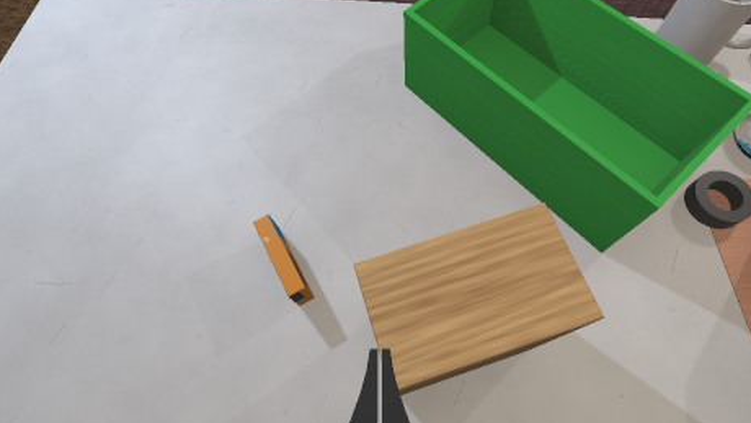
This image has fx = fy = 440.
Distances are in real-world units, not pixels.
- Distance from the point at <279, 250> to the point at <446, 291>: 19.7 centimeters
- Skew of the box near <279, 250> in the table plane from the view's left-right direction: 61°
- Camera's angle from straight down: 23°
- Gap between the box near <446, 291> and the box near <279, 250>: 5.9 centimeters
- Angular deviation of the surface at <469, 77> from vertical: 0°
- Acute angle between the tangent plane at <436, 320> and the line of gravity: 90°
